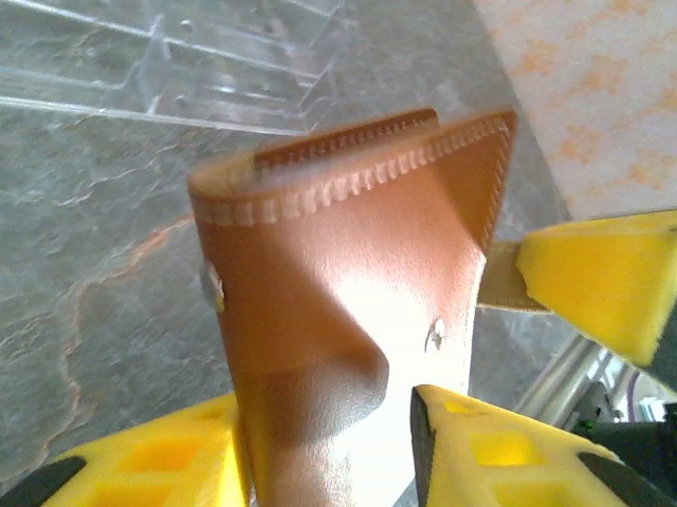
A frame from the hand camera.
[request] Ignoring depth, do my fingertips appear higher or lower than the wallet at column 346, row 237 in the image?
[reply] lower
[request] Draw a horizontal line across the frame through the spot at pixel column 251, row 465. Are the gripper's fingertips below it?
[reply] no
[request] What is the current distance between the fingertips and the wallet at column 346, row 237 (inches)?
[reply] 1.8 inches
